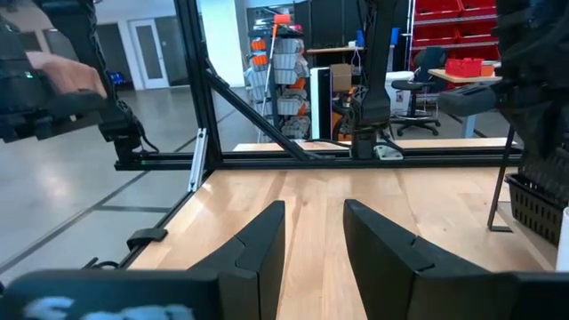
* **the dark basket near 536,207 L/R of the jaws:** right
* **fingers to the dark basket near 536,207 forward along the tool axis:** 0.18 meters
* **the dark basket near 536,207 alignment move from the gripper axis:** 0.27 meters to the right; 0.10 meters down
